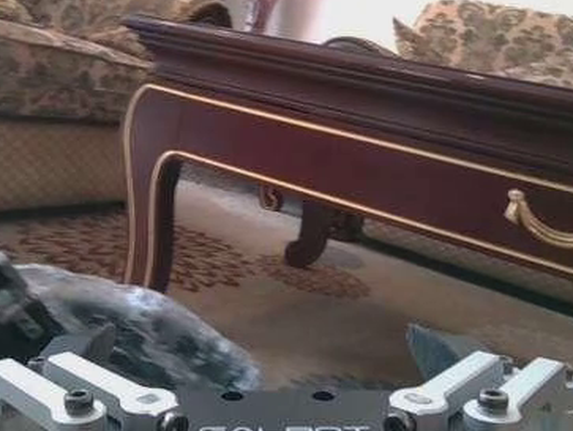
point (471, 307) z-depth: 1.7 meters
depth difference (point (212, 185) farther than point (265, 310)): 1.3 meters
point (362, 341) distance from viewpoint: 1.3 meters
